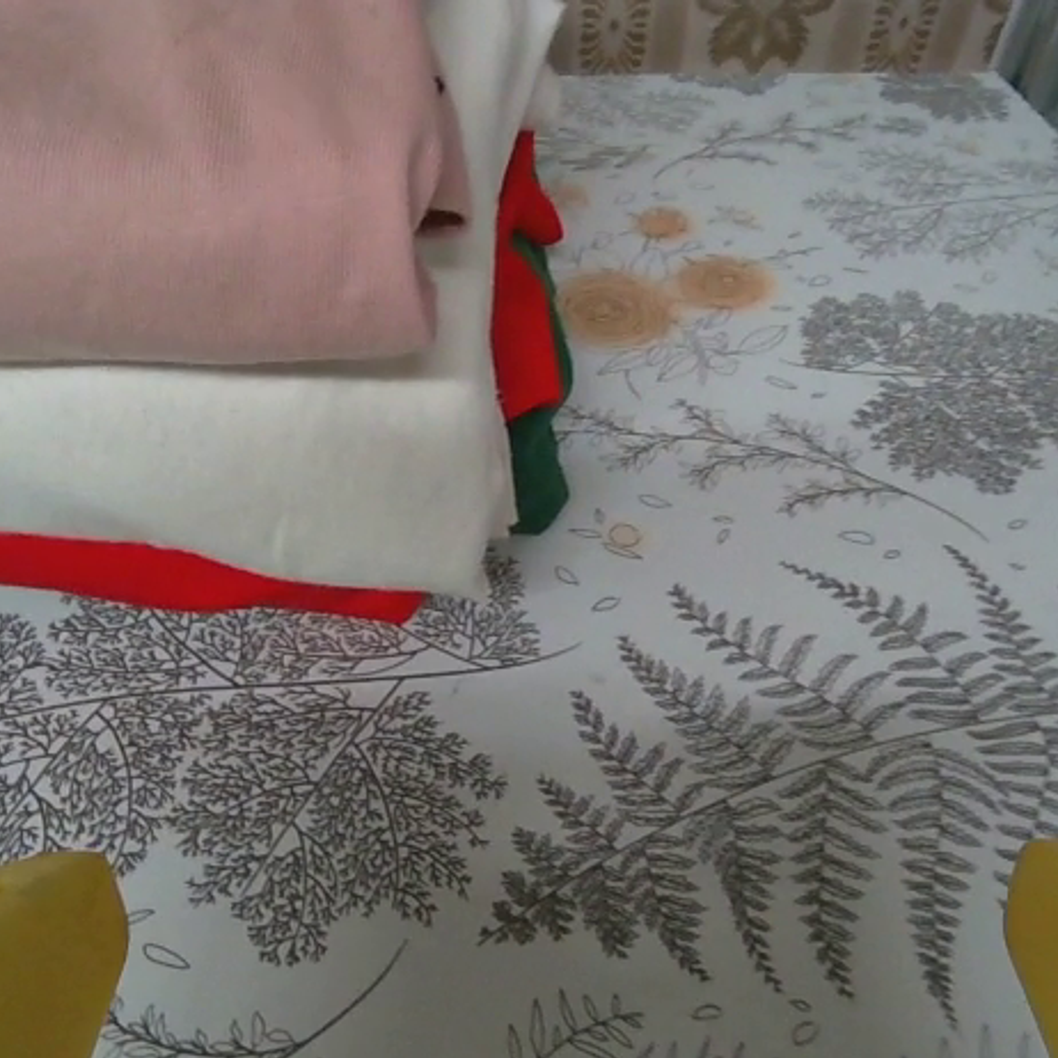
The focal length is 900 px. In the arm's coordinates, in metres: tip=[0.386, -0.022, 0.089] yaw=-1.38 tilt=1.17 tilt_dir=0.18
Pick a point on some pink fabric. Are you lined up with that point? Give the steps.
Pink fabric: at (115, 182)
Where the gripper would land if lowered straight down: (551, 1055)
Gap right in the image ≈ -0.057 m
Gap up in the image ≈ 0.075 m
Image right, in the arm's axes = (cos(yaw), sin(yaw)) = (cos(-1.38), sin(-1.38)) = (0.190, -0.982)
Image up, in the arm's axes = (-sin(yaw), cos(yaw)) = (0.982, 0.190)
Move = gap right · image right + gap up · image up = -0.057 · (0.190, -0.982) + 0.075 · (0.982, 0.190) = (0.063, 0.070) m
Target = tip + move = (0.386, -0.022) + (0.063, 0.070) = (0.449, 0.048) m
Distance to move = √(0.063² + 0.070²) = 0.094 m
Lined up (within 0.02 m)? 0.094 ≥ 0.02, so no
